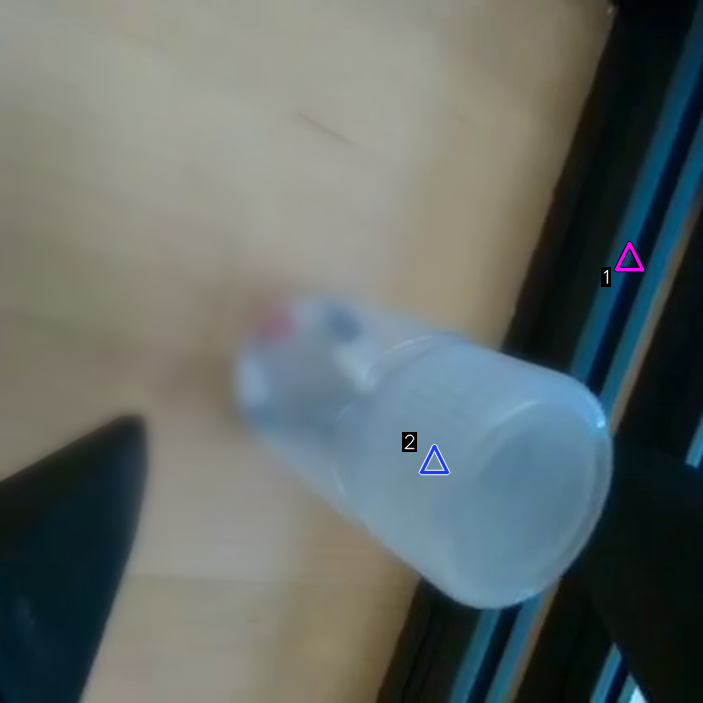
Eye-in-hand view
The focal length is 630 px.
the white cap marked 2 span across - 3.5 cm.
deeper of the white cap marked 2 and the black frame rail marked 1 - The black frame rail.
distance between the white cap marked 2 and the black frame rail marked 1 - 8.7 cm.
